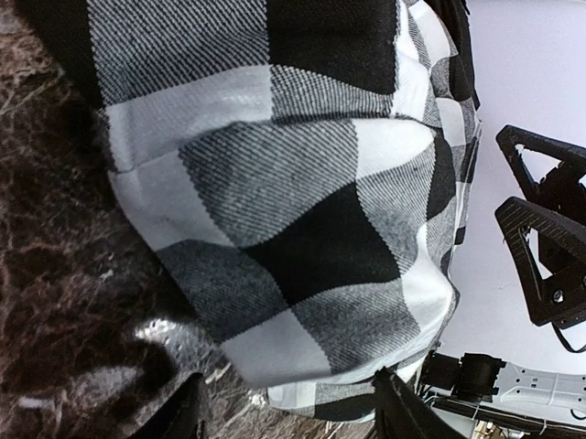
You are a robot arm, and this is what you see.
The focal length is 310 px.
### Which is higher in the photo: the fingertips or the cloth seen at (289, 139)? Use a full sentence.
In the photo, the cloth seen at (289, 139) appears higher than the fingertips.

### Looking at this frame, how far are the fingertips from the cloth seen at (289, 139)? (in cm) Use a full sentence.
The straight-line distance between the gripper tips and the cloth seen at (289, 139) is 8 centimeters.

